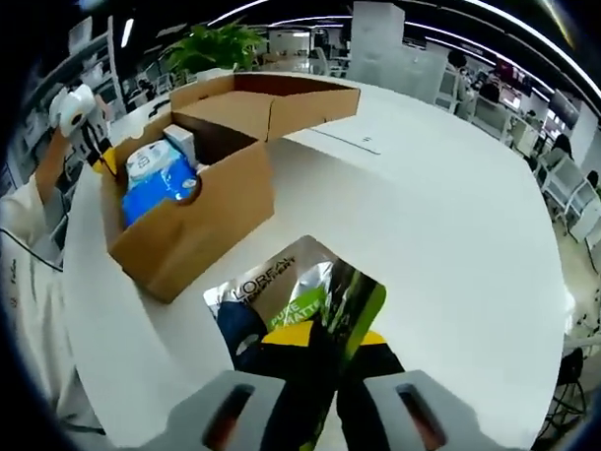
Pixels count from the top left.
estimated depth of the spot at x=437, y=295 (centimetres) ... 19.3
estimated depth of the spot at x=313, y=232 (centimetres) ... 25.8
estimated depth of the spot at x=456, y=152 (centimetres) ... 41.9
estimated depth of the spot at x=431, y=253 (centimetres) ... 23.1
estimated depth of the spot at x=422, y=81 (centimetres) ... 67.9
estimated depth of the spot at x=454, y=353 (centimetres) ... 14.6
